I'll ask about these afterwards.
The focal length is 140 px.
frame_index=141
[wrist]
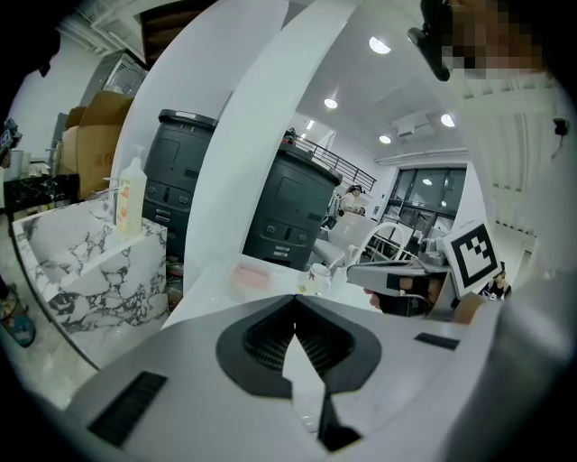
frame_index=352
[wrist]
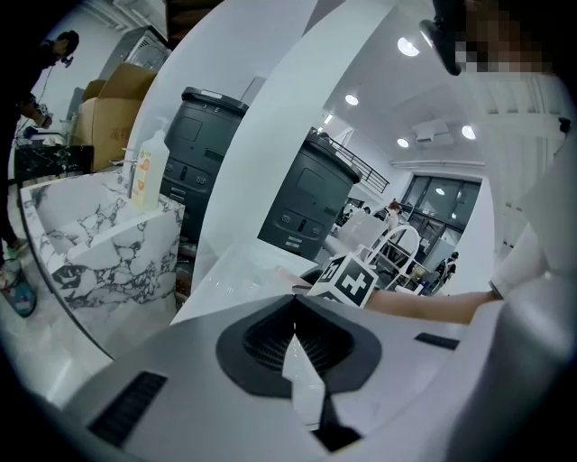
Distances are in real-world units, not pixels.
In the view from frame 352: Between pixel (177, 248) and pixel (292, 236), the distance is 626 mm.
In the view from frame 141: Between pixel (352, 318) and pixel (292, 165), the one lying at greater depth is pixel (292, 165).
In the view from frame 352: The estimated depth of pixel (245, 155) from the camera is 395 mm.
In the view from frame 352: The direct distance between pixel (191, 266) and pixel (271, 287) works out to 739 mm.
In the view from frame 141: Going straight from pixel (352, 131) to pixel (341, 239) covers 6216 mm.
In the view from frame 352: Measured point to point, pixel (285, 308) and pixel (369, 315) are 55 mm apart.
